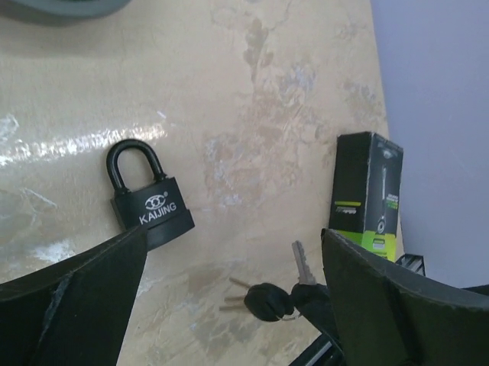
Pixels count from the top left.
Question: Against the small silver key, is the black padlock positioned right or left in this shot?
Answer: Left

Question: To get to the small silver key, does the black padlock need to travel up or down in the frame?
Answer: Down

